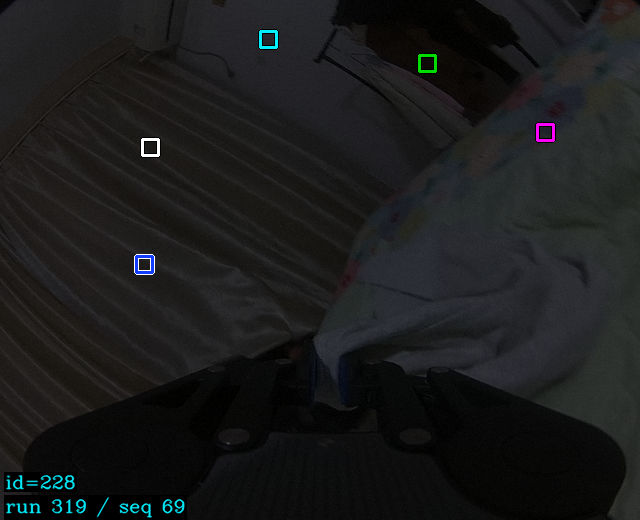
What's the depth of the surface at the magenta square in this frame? 41.1 centimetres.
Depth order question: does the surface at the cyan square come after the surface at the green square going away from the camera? Yes.
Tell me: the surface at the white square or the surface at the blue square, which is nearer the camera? The surface at the blue square.
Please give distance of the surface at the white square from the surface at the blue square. 64.3 centimetres.
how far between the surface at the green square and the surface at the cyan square 89.8 centimetres.
